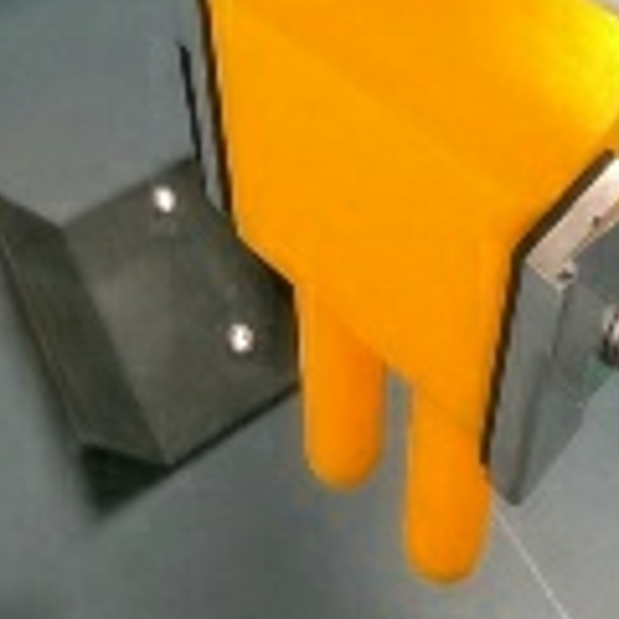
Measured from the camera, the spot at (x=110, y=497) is 31 cm away.
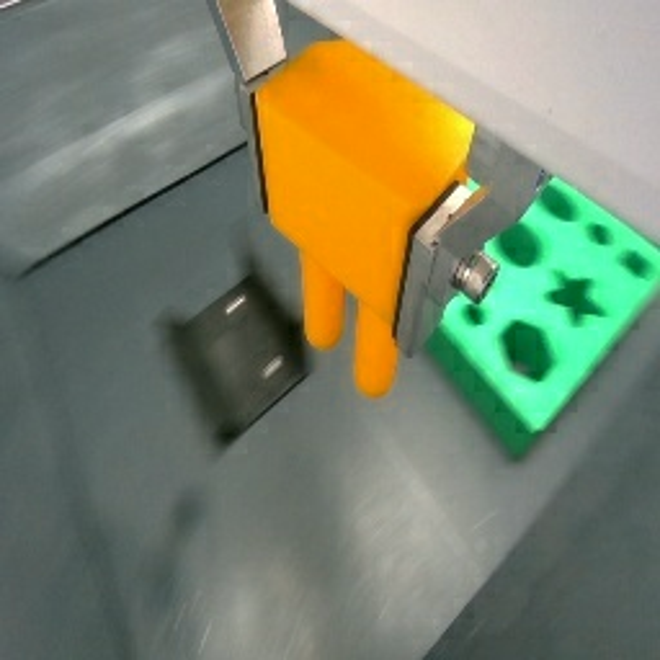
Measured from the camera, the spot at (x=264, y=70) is 14 cm away.
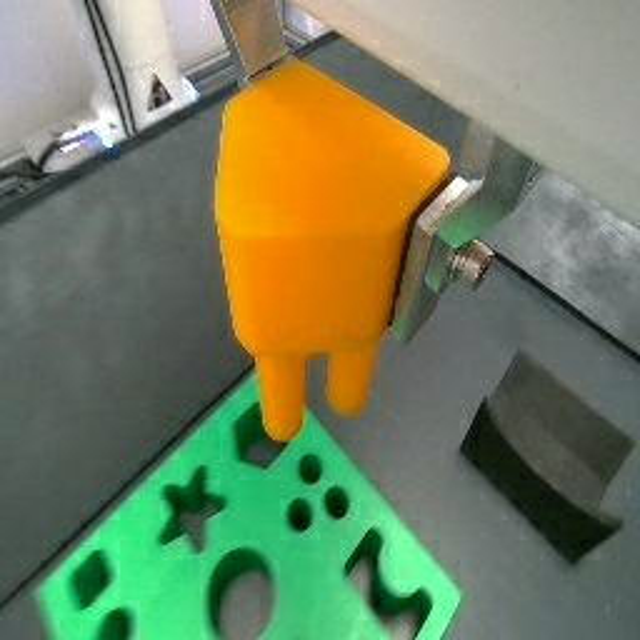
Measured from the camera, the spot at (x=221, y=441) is 36 cm away.
